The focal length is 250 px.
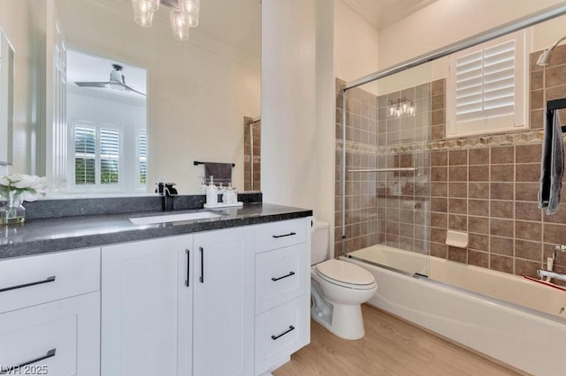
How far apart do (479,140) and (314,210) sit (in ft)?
5.11

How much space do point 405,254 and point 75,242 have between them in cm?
240

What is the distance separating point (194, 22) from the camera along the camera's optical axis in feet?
5.05

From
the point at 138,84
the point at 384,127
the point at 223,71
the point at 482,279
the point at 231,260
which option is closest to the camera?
the point at 231,260

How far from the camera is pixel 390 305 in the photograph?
2009 mm

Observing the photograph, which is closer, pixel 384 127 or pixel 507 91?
pixel 507 91

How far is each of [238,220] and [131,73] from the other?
1060 mm

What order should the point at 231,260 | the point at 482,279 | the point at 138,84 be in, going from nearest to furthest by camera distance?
the point at 231,260 < the point at 138,84 < the point at 482,279

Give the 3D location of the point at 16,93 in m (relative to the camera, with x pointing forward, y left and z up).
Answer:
(1.13, 1.21, 0.43)

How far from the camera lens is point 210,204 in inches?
61.4

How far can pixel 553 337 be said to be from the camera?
1.30 meters

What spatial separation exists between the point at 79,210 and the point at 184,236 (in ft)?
2.12

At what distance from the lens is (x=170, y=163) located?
1.53 m

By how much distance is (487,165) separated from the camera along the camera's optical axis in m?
2.12

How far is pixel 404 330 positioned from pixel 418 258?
0.64 meters

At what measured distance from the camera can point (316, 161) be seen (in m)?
2.39

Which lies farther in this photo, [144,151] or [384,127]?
[384,127]

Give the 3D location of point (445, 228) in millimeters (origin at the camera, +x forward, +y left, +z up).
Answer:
(2365, -1557, -384)

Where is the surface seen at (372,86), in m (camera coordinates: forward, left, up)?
(2.43, -0.88, 0.99)

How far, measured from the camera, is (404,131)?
2.44m

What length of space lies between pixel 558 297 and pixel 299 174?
1.99 meters

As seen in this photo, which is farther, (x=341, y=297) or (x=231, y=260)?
(x=341, y=297)

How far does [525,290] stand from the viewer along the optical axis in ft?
6.10
